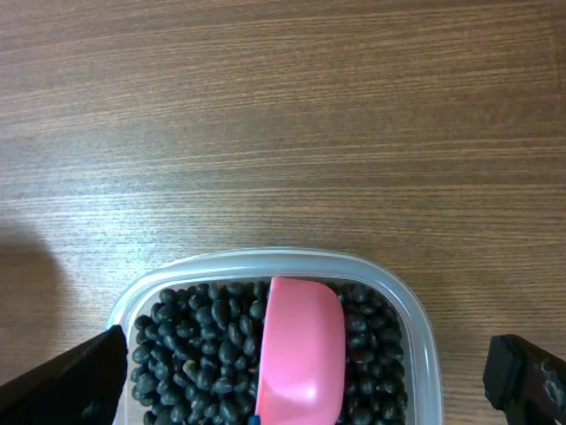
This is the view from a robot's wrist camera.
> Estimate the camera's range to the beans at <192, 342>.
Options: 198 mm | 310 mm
198 mm
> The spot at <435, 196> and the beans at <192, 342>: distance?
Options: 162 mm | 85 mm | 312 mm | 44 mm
162 mm
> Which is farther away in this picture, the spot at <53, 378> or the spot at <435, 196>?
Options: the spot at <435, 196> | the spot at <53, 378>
the spot at <435, 196>
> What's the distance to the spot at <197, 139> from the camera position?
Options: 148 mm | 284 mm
284 mm
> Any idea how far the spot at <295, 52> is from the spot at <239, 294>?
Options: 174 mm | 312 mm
174 mm
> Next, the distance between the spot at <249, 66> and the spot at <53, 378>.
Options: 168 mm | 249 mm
249 mm
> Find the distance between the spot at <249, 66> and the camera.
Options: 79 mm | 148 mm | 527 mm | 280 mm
280 mm
